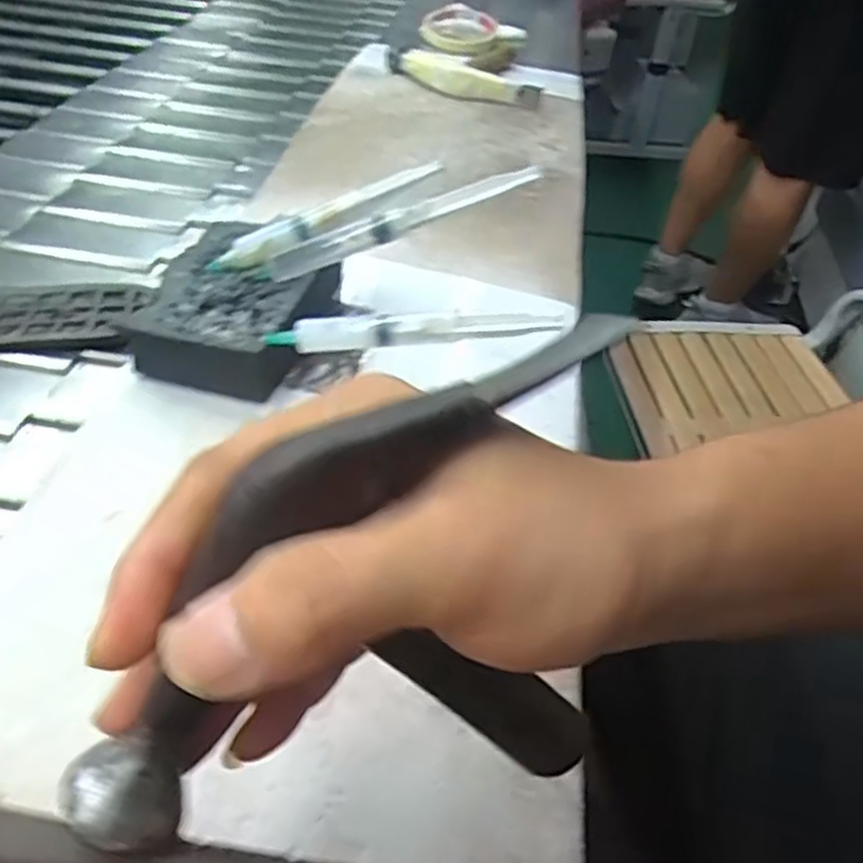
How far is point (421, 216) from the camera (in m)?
0.413
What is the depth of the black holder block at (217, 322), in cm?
43.2
